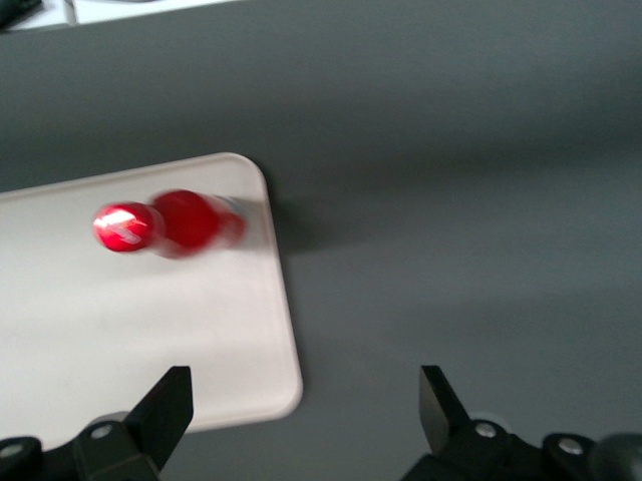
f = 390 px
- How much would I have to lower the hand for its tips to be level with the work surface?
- 9.2 inches
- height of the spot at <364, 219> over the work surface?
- 0.0 inches
